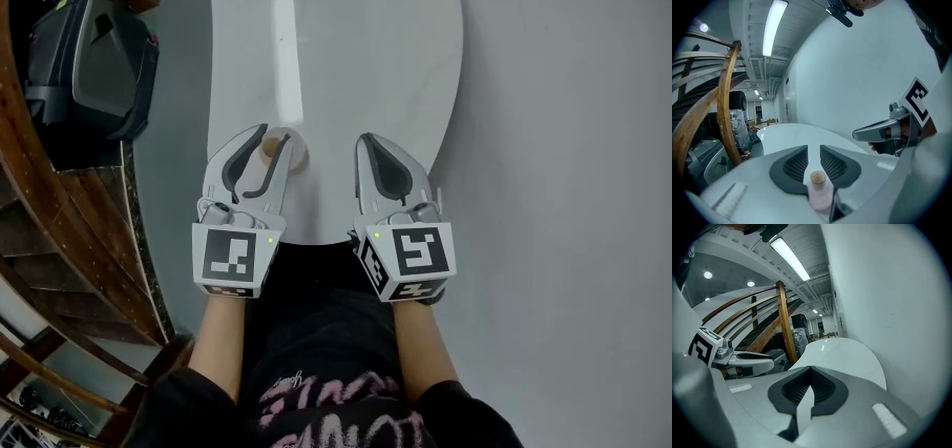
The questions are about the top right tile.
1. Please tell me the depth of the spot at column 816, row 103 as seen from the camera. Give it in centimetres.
71.9 cm
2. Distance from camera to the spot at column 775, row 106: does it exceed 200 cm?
yes
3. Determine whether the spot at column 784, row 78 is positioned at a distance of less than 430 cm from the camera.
yes
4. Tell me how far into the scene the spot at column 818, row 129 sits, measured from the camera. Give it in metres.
0.651 m
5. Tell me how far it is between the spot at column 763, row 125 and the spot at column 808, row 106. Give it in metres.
5.021 m
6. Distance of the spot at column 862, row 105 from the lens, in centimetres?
35.0 cm
